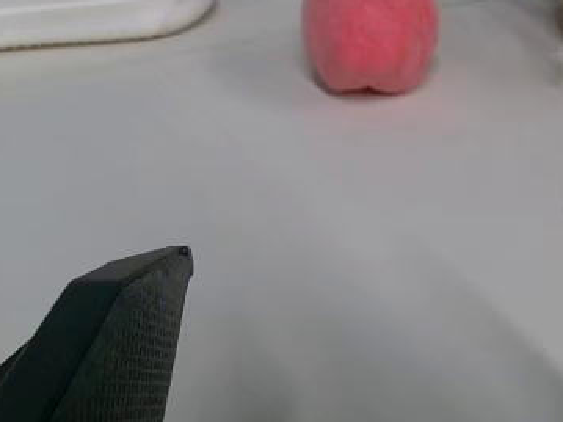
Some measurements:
the spot at pixel (461, 322) distance from viewpoint: 171 mm
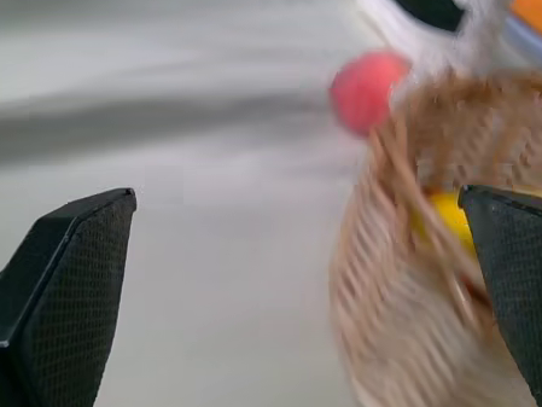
the spot at pixel (541, 370) distance from viewpoint: 78 mm
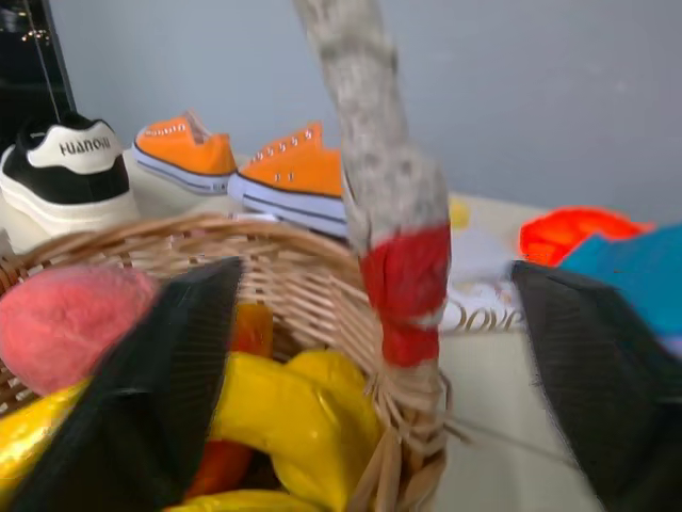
the spot at pixel (582, 230) distance from viewpoint: 384 mm
